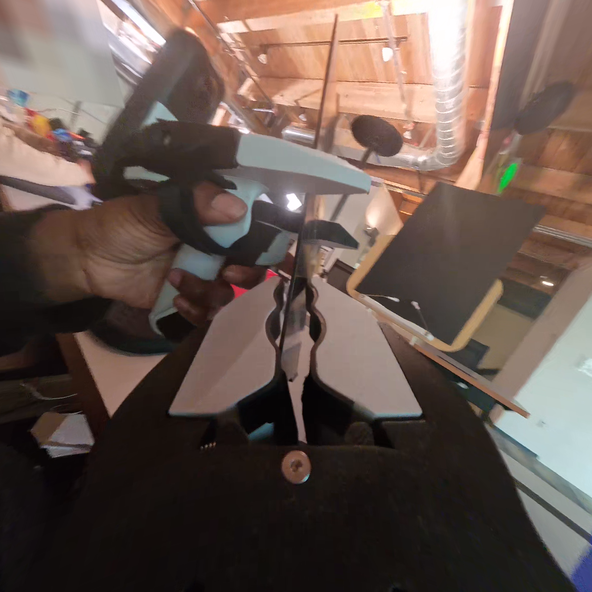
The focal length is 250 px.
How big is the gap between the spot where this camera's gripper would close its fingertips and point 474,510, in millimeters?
115

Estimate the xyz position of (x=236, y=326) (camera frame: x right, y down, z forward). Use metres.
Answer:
(-0.022, 0.011, 0.092)

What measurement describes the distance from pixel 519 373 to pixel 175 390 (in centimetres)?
547.3

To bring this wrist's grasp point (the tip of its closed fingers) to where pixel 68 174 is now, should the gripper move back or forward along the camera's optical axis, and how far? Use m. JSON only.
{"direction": "forward", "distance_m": 0.485}

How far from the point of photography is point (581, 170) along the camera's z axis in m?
3.069

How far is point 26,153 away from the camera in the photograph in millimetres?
595

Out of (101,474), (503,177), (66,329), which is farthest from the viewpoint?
(503,177)

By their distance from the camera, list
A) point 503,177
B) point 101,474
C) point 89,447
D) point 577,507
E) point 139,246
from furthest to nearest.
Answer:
point 503,177 > point 89,447 > point 577,507 > point 139,246 > point 101,474

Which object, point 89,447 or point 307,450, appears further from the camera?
point 89,447

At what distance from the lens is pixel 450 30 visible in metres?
1.649

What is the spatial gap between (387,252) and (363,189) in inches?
27.70

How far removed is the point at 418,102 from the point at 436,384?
4118mm

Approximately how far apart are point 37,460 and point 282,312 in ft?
0.777

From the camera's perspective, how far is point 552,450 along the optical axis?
339.3 centimetres

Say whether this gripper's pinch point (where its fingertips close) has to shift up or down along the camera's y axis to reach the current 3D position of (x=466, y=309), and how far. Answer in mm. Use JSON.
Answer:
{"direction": "down", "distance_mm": 42}

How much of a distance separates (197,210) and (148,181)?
4.7 centimetres

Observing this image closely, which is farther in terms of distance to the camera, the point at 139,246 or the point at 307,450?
the point at 139,246

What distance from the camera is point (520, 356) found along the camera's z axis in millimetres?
4298

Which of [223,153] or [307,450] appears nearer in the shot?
[307,450]

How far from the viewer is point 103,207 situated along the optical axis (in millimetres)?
134

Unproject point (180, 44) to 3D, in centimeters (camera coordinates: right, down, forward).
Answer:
(-7.1, -15.5, 15.3)

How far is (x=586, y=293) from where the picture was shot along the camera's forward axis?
3.622m

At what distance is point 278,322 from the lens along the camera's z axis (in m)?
0.108

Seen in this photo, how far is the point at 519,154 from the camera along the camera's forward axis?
327.1 centimetres

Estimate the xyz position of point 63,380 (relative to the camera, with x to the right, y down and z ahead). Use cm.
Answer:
(-94.5, 34.2, 100.8)

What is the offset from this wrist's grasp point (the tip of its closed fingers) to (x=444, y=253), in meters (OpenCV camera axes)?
(0.410, -0.109, 0.541)

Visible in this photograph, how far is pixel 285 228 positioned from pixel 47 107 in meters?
5.295
